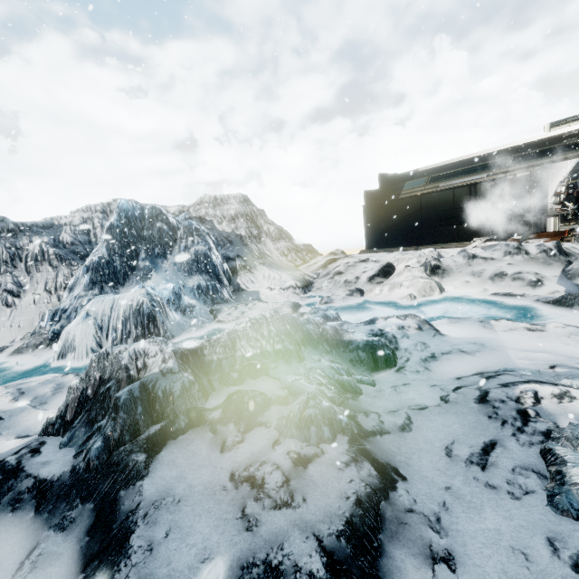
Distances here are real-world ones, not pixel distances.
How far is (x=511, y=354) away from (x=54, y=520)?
617cm

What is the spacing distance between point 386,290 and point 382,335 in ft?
13.9

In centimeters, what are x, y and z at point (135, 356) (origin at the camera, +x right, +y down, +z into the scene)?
(-207, 90, 388)

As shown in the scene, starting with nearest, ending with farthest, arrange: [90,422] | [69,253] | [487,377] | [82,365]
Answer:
[90,422] < [487,377] < [82,365] < [69,253]

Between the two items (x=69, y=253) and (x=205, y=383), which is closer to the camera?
(x=205, y=383)

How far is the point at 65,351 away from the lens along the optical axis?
7445 millimetres

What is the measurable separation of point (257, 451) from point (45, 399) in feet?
15.5

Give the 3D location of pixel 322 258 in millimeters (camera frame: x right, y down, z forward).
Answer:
(1850, -1749, 16219)

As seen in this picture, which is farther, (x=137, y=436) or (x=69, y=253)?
(x=69, y=253)

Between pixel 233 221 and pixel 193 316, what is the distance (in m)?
9.20

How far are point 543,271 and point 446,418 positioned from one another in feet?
26.2

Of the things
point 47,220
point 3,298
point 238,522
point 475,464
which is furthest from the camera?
point 47,220

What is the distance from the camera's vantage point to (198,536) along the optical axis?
2.10 meters

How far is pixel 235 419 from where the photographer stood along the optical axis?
307 centimetres

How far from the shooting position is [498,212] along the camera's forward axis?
12844 mm

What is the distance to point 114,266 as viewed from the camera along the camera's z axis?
11695 millimetres

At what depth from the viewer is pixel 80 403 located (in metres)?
3.82

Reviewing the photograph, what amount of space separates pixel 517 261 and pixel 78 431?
11704 millimetres

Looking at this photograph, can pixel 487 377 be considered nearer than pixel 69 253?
Yes

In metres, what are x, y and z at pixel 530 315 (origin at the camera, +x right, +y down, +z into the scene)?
(5.70, 0.61, 6.85)

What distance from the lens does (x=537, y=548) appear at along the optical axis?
6.14 feet

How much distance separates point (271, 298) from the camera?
11523 millimetres

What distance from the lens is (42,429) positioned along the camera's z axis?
12.7 feet
